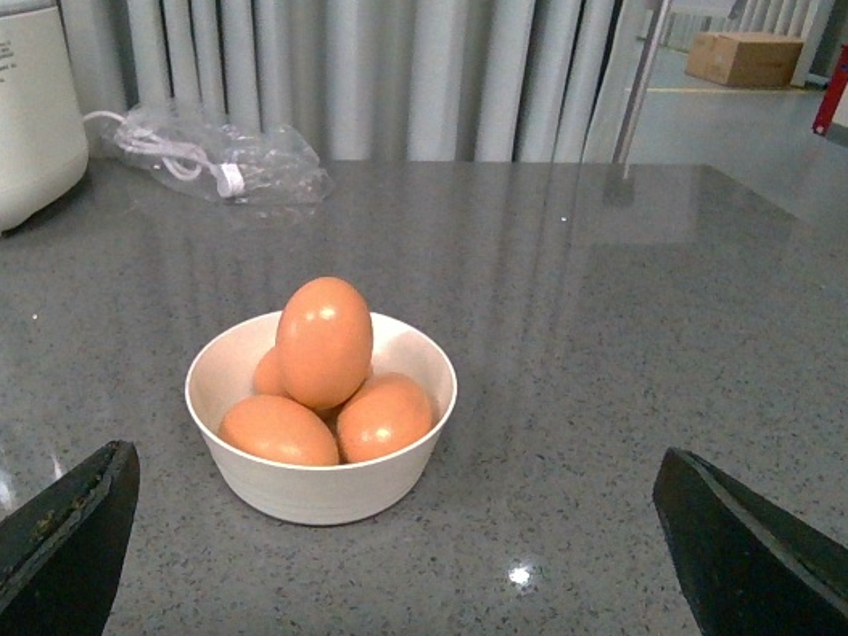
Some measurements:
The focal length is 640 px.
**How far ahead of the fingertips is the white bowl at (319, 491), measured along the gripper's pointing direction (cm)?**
10.6

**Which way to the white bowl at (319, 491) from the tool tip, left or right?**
left

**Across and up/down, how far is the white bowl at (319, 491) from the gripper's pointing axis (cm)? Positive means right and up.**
-1.4, -11.1

